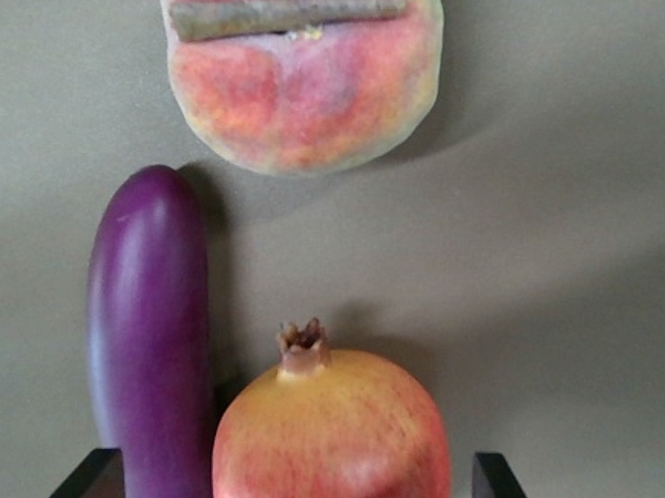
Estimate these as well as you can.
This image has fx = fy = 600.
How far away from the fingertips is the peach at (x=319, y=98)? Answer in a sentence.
The Euclidean distance from the gripper fingertips to the peach at (x=319, y=98) is 99 mm.
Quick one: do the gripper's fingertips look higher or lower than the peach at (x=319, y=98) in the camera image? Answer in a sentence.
The gripper's fingertips are lower in the camera image.
